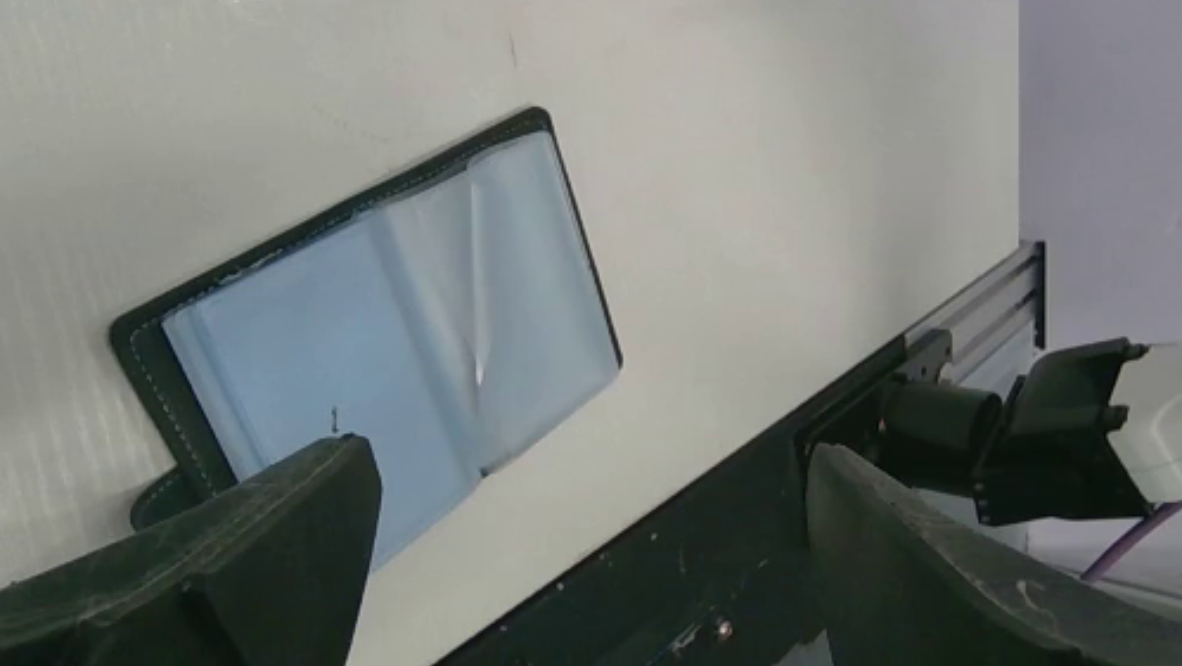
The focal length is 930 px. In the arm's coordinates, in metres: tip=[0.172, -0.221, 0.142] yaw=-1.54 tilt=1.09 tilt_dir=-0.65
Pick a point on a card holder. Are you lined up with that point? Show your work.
Card holder: pixel (427, 318)
Spot straight below the gripper: (209, 372)
Offset right in the picture ≈ 0.066 m
Offset up in the picture ≈ 0.009 m
Picture right, in the arm's axes = (cos(yaw), sin(yaw)) = (cos(-1.54), sin(-1.54)) = (0.031, -1.000)
Picture up, in the arm's axes = (-sin(yaw), cos(yaw)) = (1.000, 0.031)
Move = offset right × picture right + offset up × picture up = 0.066 × (0.031, -1.000) + 0.009 × (1.000, 0.031) = (0.011, -0.066) m
New position = tip + move = (0.172, -0.221) + (0.011, -0.066) = (0.183, -0.287) m
Length of the move = √(0.011² + (-0.066)²) = 0.067 m
Lined up (within 0.02 m)? 0.067 ≥ 0.02, so no
